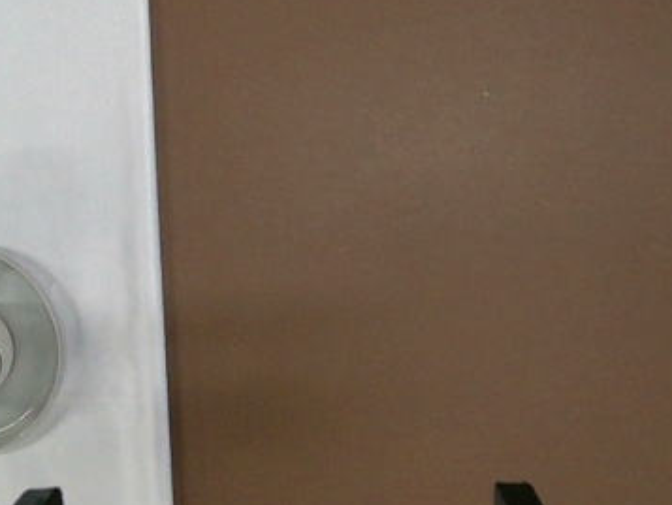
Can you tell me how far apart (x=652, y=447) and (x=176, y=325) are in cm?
42.1

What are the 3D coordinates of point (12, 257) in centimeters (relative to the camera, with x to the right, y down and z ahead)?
(-27.9, 0.4, 62.4)

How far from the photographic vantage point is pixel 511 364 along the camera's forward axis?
62.5cm

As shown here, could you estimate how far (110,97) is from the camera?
2.013 ft

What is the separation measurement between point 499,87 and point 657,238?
0.185 m

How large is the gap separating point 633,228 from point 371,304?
0.757ft

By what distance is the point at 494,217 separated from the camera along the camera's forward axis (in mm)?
618

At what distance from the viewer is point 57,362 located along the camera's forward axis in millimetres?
622

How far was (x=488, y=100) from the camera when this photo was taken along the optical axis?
612 millimetres

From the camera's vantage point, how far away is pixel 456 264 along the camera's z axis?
62.1 cm

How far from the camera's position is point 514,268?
2.036 feet

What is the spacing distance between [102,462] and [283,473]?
6.18 inches

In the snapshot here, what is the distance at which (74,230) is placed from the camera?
0.622 meters

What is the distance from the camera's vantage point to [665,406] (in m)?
0.626

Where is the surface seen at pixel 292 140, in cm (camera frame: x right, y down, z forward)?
(-3.7, -9.5, 61.6)

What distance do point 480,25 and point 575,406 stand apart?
0.333m

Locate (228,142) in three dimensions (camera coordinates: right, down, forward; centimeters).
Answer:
(-9.1, -9.4, 61.6)

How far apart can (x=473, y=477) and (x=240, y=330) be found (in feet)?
0.777
